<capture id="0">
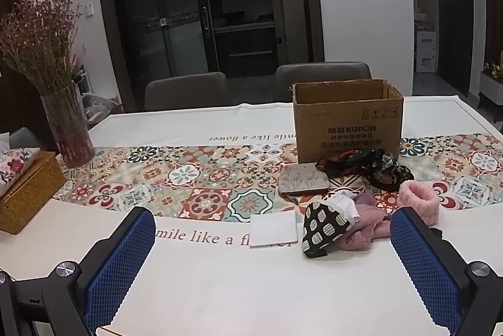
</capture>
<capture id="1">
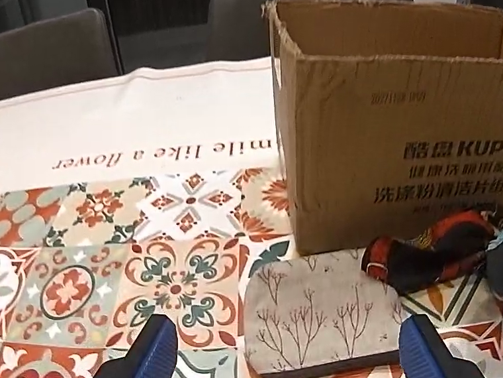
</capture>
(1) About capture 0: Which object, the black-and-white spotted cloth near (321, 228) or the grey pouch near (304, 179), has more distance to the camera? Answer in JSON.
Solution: {"answer": "grey pouch"}
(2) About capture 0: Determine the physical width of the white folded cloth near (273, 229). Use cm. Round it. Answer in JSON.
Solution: {"answer_cm": 8}
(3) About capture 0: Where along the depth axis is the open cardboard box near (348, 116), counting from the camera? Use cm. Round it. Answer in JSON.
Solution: {"answer_cm": 56}
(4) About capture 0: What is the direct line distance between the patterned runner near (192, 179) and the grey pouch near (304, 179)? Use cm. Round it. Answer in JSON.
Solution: {"answer_cm": 25}
